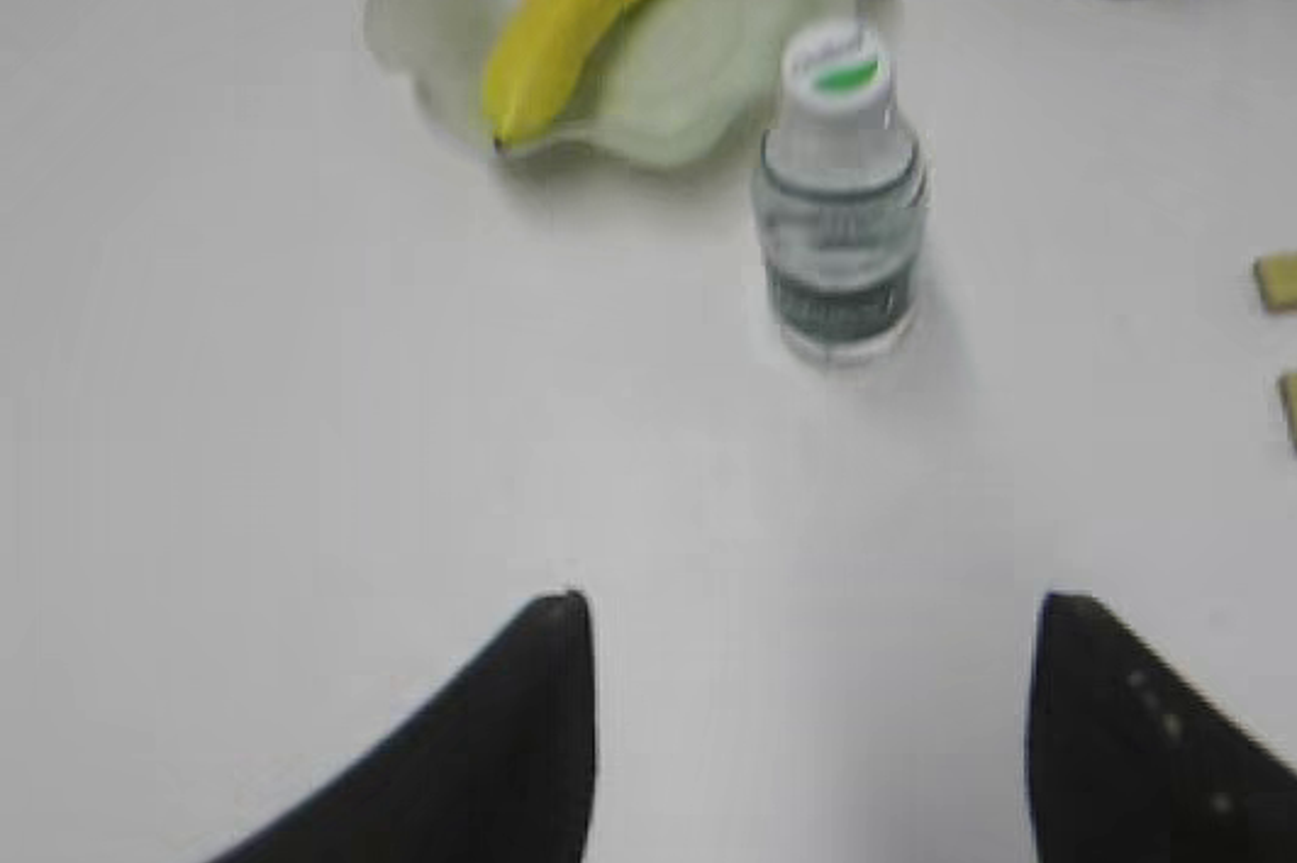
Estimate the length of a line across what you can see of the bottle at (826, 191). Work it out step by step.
Real size ≈ 5.5 cm
Edge pixels: (752, 191), (925, 191)
Size in the image = 925 − 752 = 173 px
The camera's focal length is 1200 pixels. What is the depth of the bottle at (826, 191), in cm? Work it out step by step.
Distance = focal length × real size ÷ size in the image = 1200 × 5.5 ÷ 173 = 38.2 cm
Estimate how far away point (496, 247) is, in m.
0.505
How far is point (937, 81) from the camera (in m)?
0.524
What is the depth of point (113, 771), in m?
0.434
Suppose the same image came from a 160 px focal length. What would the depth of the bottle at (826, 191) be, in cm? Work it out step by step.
Distance = focal length × real size ÷ size in the image = 160 × 5.5 ÷ 173 = 5.1 cm
